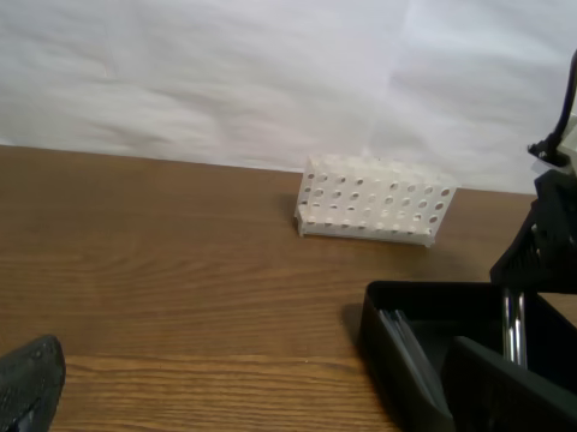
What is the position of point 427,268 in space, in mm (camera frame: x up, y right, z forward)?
(-63, 167, 490)

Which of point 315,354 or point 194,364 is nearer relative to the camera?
point 194,364

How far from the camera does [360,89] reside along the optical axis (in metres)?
0.621

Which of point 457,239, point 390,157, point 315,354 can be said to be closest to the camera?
point 315,354

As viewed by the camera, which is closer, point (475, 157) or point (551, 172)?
point (551, 172)

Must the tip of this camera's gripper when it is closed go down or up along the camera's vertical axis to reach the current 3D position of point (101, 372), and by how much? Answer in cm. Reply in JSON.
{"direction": "down", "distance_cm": 7.9}

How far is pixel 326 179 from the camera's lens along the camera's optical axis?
1.578 feet

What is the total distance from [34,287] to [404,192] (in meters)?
0.422

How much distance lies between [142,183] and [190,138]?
0.387ft

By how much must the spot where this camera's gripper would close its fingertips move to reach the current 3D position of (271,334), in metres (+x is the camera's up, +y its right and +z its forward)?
(-0.068, -0.007, 0.246)

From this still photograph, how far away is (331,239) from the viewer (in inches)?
19.92

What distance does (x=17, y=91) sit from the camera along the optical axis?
525mm

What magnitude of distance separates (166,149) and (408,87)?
39.7 cm

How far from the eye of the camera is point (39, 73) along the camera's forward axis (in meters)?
0.519

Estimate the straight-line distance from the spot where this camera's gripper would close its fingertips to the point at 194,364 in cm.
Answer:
22.6

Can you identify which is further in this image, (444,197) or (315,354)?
(444,197)

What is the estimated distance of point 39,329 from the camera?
291 millimetres

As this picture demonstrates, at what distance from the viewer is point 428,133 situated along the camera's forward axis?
68.3 cm

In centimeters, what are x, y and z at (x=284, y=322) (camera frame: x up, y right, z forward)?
(-9.8, -0.5, 35.9)

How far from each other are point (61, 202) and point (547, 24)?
0.743 m

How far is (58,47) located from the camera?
0.508 m

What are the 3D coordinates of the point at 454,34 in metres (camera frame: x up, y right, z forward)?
(0.273, 0.247, 0.607)

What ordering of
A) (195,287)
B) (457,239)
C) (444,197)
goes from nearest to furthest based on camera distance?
(195,287) → (444,197) → (457,239)

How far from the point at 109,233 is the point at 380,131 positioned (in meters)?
0.457

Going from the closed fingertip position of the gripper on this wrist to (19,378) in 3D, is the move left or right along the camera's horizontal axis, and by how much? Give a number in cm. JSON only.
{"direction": "left", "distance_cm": 4.7}

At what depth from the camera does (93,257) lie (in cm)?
38.0

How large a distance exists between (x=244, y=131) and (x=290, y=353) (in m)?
0.393
